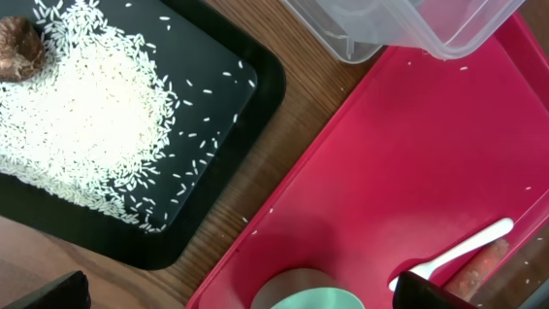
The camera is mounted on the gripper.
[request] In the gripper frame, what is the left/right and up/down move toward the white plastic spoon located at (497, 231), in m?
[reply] Right: 0.290 metres / down: 0.142 metres.
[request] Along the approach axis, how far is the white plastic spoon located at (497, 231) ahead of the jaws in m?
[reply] 0.222 metres.
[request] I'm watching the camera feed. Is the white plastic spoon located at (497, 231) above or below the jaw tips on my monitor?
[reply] Above.
